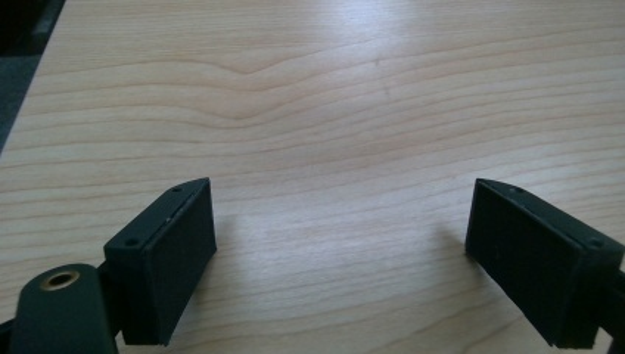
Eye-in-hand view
Operator: the depth at the point at x=460, y=47 (centimeters)? Just the number.
Robot: 15.0
Operator: i need the depth for the point at x=528, y=285
Measure in centimeters. Just the number.
Robot: 7.1
Operator: Please report the distance between the lens and the point at x=317, y=232. Measure in centimeters. Just the number.
Robot: 10.8
Operator: How far into the scene is the point at x=263, y=102, counting from the camera (centimeters)? Just the number.
Robot: 13.4
Operator: How far into the scene is the point at x=267, y=33, counting from the camera (centimeters)? Just the number.
Robot: 15.3
Operator: Guess how far the point at x=258, y=332 is from the lens. Measure in centimeters. Just the number.
Robot: 9.4
